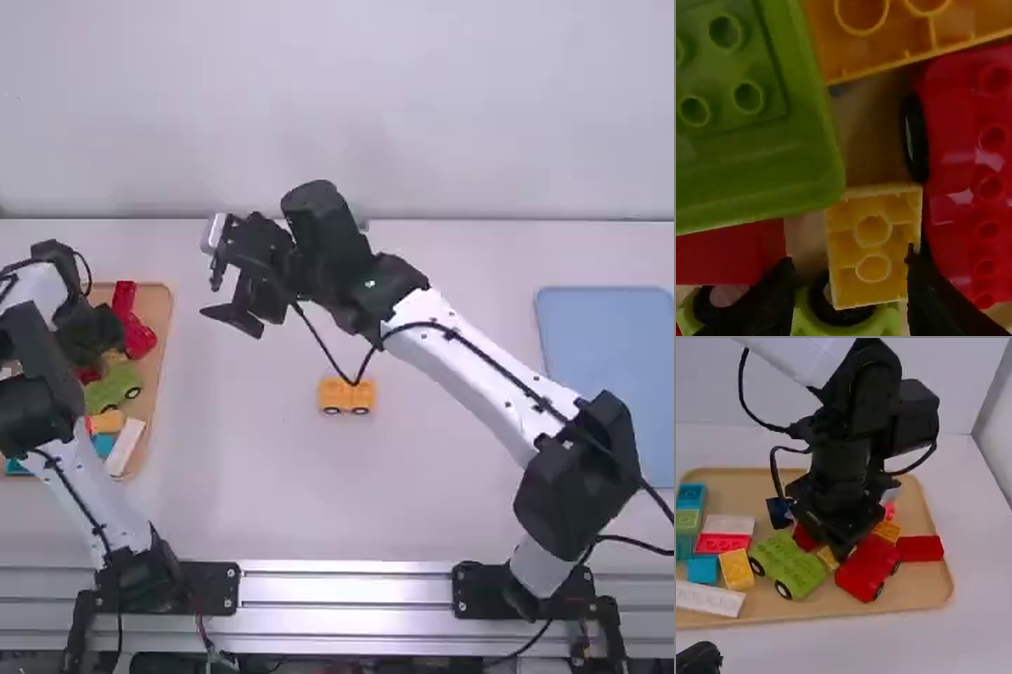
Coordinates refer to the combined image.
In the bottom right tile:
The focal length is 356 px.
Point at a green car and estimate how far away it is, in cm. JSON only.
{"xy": [790, 566], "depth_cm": 45.1}
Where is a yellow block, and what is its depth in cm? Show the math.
Position in the image: (737, 569)
Endpoints: (721, 574), (750, 567)
Size in pixels = sqrt((750 - 721)^2 + (574 - 567)^2) = 30 px
Actual size: about 3.4 cm
Depth = focal length * actual size / size in pixels = 356 * 3.4 / 30 = 40.3 cm
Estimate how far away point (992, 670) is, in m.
0.439
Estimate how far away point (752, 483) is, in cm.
56.3
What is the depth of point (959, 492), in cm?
65.0
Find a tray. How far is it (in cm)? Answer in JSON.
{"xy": [913, 596], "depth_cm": 48.5}
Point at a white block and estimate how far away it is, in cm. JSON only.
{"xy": [698, 598], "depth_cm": 41.3}
